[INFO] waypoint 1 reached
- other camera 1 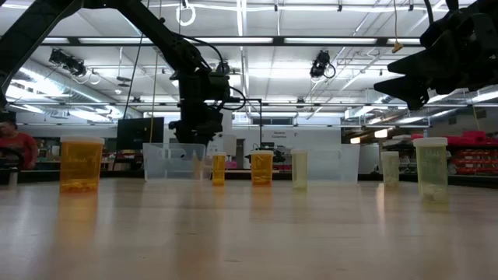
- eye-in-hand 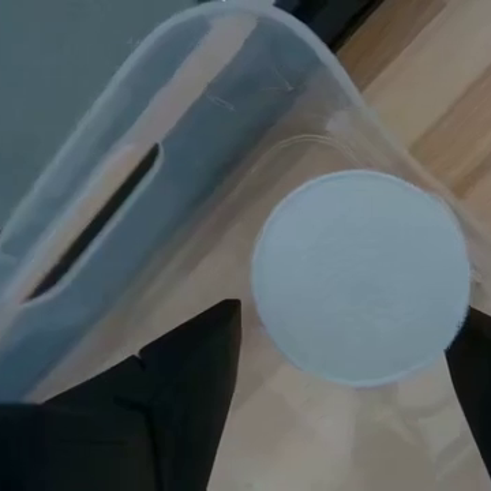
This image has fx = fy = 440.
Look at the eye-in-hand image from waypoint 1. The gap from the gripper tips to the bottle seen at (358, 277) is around 3.7cm.
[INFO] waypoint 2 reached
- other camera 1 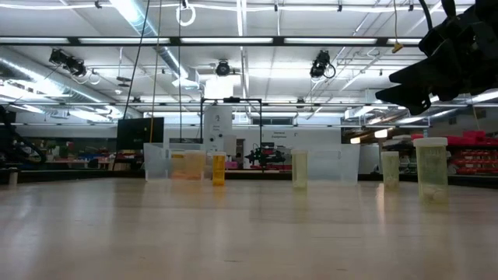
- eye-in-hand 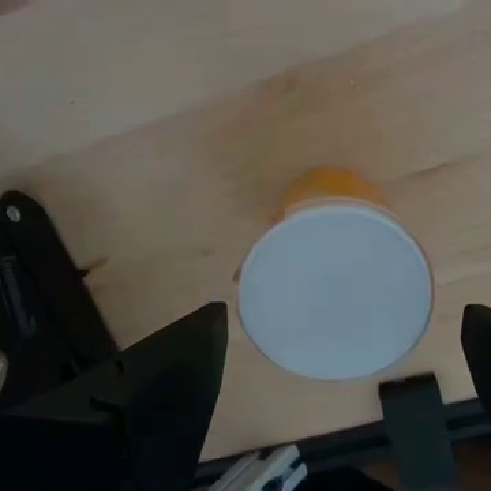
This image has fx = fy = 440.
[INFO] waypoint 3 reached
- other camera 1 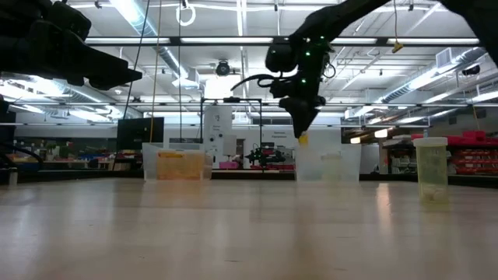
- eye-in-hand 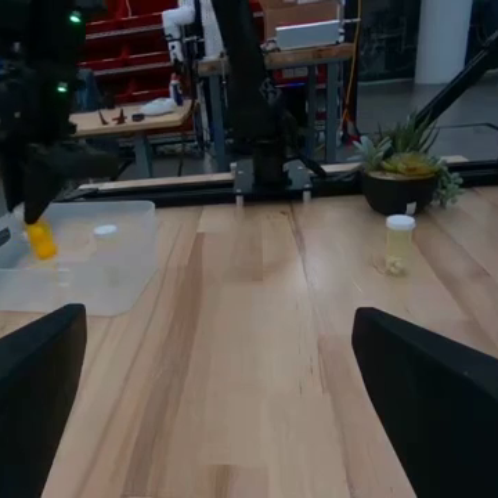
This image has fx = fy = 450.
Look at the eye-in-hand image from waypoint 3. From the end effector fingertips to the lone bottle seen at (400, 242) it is 41.4cm.
